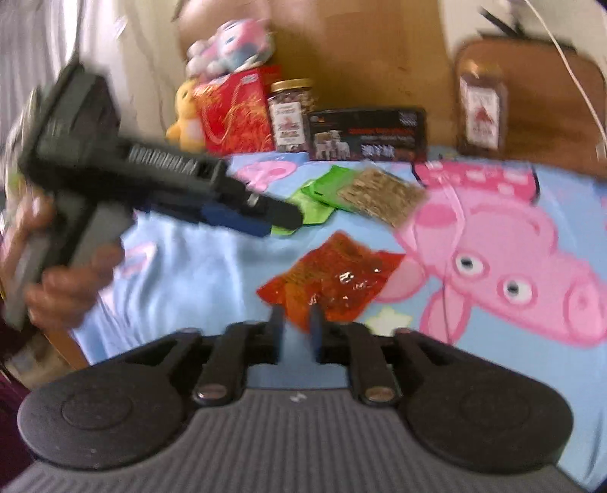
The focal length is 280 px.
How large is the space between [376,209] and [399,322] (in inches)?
4.72

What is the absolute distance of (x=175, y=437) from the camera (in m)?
0.040

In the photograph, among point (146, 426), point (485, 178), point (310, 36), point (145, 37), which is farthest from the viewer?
point (145, 37)

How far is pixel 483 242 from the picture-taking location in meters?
0.199

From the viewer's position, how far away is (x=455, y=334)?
144 mm

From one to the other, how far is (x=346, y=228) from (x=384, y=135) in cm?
22.0

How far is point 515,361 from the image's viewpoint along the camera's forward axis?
114 mm

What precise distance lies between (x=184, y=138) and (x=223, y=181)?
0.686 meters

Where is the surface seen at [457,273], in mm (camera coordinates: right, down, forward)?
(117, 23, 180)

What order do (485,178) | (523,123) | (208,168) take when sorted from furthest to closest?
(523,123) → (485,178) → (208,168)

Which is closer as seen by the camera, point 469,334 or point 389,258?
point 469,334

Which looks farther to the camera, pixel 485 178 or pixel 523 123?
pixel 523 123

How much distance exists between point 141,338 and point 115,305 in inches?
2.54

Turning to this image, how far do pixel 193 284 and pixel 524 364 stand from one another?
0.249 m

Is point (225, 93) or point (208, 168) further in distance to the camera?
point (225, 93)

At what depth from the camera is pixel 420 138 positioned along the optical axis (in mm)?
368

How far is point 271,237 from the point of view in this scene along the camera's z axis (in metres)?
0.265

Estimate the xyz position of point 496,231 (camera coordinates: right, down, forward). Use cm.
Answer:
(18.1, -1.0, 20.7)

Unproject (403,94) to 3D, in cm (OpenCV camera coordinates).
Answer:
(23.1, -31.8, 51.6)

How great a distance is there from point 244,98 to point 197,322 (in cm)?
52.3

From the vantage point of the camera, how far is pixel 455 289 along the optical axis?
0.559ft

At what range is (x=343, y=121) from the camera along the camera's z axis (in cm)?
41.1

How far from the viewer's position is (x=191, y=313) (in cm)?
19.9
